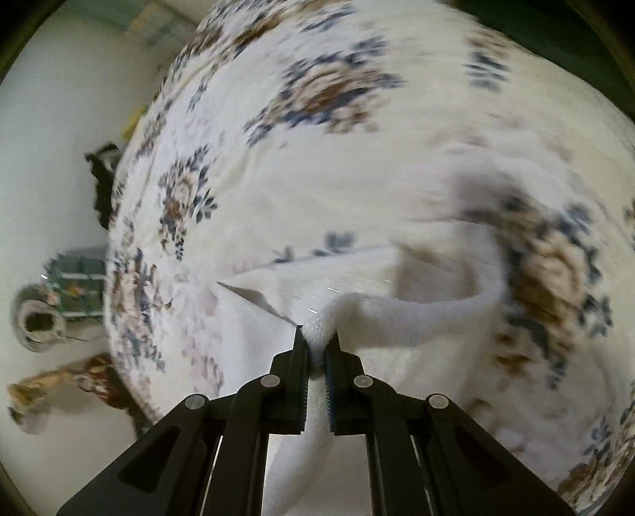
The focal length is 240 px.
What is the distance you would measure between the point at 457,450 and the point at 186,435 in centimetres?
7.6

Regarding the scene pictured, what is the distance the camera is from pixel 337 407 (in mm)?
77

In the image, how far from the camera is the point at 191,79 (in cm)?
34.7

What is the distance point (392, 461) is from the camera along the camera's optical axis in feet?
0.15

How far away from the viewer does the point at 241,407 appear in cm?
6.8

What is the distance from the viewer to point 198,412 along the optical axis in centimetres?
6.1

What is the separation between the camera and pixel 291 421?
0.07 m

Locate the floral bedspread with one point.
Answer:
(318, 79)

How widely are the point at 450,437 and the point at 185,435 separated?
0.250 feet

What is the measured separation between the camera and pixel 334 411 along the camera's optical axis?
0.08 m

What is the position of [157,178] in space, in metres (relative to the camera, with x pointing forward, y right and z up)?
(0.333, -0.273, 0.156)

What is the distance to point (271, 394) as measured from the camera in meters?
0.08

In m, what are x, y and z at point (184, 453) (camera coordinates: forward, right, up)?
(0.044, -0.035, -0.049)
